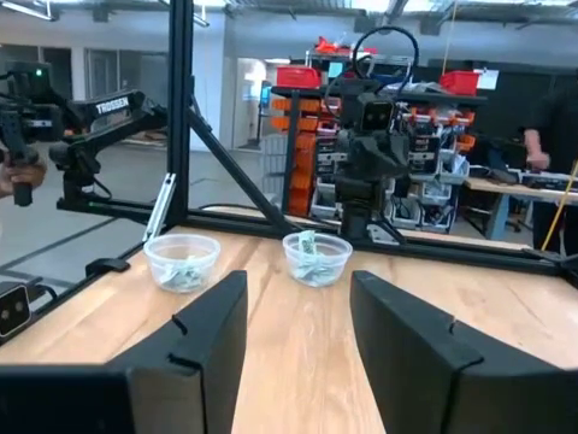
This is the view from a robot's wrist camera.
* **less depth (the surface at [429, 109] vs the surface at [363, 265]):** The surface at [363, 265]
* **the surface at [429, 109]–the surface at [13, 256] distance:** 276.6 centimeters
* **nearer the camera, the surface at [226, 261] or the surface at [239, 345]:** The surface at [239, 345]
* **3D dist the surface at [253, 71] to the surface at [239, 345]:** 522.1 centimeters
